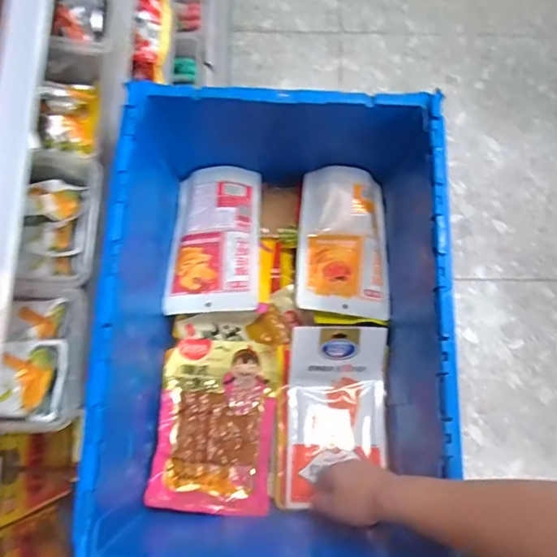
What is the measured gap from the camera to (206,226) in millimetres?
800

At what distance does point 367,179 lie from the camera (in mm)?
821

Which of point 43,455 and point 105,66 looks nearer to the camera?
point 105,66

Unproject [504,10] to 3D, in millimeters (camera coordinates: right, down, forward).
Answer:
(701, -829, 1565)

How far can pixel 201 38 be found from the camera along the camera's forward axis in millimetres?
1247

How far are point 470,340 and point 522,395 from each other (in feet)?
0.607

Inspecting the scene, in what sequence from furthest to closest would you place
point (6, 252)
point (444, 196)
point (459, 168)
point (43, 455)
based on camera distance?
point (459, 168) > point (43, 455) > point (444, 196) > point (6, 252)

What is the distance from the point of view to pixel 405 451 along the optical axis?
70.4 cm

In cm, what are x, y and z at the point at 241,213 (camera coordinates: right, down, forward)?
(-5.8, -10.2, 79.7)

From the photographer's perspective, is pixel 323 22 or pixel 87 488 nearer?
pixel 87 488

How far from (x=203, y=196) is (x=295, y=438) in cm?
40.3

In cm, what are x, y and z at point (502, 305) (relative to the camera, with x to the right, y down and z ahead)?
(59.6, 7.2, 134.5)

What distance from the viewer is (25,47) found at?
1.634ft

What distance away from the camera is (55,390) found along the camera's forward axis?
55.5 cm

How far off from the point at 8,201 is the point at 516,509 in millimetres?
523

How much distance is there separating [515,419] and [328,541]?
2.664 ft

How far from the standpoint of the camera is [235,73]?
144.2 cm

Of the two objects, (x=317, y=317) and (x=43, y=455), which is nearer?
(x=317, y=317)

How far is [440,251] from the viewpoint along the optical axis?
0.604 meters

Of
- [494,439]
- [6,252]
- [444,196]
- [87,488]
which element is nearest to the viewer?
[6,252]

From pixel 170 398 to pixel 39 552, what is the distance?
16.58 inches

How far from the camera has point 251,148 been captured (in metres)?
0.819

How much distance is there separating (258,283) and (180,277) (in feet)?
0.413
